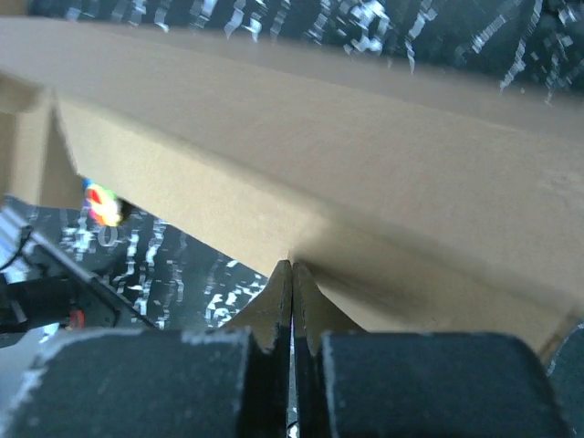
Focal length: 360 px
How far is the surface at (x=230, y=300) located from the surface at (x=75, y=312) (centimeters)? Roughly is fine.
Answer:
~25 cm.
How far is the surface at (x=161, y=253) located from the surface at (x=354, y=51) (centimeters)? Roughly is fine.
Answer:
~30 cm.
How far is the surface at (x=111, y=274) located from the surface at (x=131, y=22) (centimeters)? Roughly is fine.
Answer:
~31 cm.
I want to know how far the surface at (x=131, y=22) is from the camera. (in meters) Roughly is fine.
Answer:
~0.43 m.
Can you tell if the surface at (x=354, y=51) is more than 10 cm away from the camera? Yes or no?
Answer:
Yes.
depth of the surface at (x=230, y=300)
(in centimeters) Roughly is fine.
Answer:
~37 cm.
